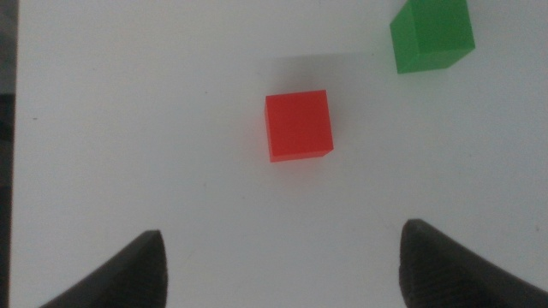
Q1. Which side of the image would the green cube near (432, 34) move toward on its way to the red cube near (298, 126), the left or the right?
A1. Left.

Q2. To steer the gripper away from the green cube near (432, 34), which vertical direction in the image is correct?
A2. Down.

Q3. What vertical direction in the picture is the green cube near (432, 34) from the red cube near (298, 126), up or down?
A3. Up.

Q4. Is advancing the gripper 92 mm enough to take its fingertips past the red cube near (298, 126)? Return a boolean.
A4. False

